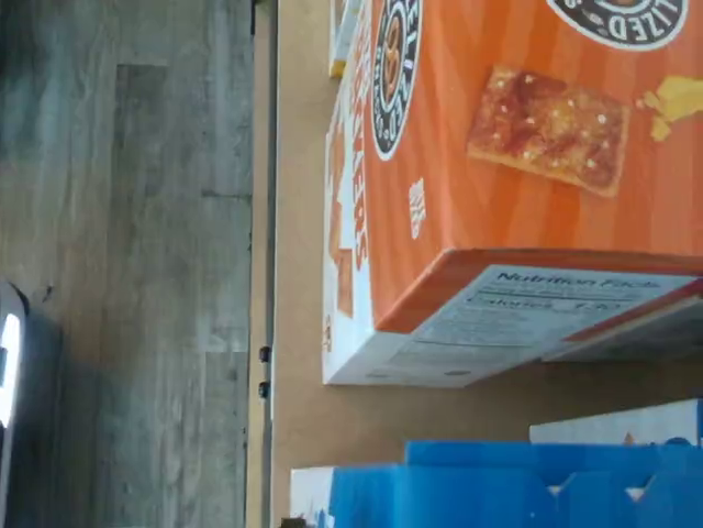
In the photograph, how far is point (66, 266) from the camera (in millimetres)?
1030

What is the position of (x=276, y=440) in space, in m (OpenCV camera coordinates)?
(-0.041, 0.079, 0.320)

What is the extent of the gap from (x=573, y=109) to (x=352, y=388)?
0.706 feet

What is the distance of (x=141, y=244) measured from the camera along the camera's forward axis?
1.062 metres

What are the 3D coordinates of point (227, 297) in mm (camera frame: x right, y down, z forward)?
(-214, 35, 1064)

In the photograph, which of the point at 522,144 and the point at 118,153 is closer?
the point at 522,144

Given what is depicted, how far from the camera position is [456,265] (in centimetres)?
14.3

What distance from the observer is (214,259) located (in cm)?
107.8

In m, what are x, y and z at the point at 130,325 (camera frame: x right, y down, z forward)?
(-0.355, 0.075, 1.022)

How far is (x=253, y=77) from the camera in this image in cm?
118.9

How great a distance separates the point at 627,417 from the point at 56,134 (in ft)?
3.492

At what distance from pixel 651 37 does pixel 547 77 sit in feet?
0.099

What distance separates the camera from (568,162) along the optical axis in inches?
5.52

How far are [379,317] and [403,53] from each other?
0.248 feet

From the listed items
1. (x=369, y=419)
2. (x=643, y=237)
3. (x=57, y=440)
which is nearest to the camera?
(x=643, y=237)

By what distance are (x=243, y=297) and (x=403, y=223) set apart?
0.922 metres

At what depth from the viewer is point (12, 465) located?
0.935m

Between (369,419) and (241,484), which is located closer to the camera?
(369,419)

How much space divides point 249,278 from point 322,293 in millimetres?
752

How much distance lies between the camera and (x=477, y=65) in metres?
0.146

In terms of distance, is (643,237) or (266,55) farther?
(266,55)

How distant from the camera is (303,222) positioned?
35.5cm

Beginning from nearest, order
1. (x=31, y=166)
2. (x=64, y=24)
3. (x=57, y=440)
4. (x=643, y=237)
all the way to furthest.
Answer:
(x=643, y=237) → (x=57, y=440) → (x=31, y=166) → (x=64, y=24)
